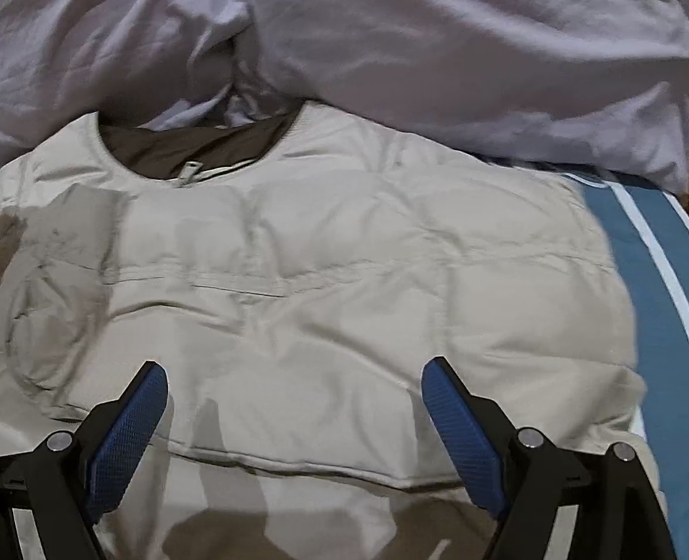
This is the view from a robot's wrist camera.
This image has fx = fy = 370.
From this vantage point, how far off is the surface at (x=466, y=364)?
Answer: 133 mm
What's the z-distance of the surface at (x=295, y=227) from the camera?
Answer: 193 mm
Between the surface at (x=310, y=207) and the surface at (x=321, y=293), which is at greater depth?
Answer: the surface at (x=310, y=207)
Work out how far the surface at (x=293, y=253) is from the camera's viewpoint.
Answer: 184 mm
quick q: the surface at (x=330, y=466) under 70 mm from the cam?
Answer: no
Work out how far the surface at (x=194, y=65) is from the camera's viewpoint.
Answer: 262 mm
